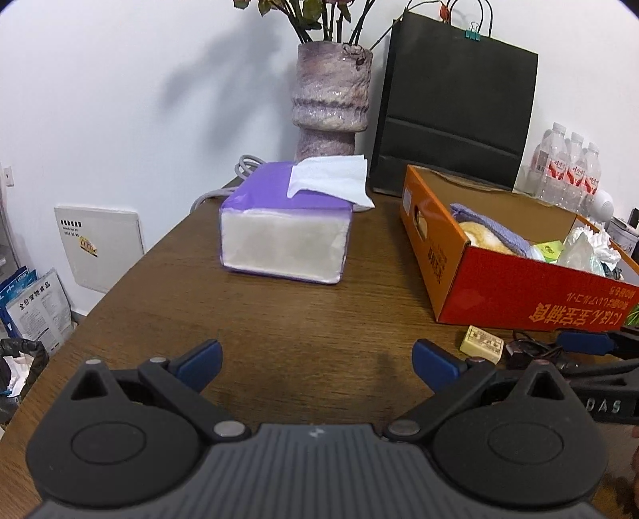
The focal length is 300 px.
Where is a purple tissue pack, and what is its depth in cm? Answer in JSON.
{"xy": [271, 233], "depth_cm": 22.5}
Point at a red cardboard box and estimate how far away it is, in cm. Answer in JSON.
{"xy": [473, 285], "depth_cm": 19.4}
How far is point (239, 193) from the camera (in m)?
0.225
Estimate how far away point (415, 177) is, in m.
0.315
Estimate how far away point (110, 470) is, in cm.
3.7
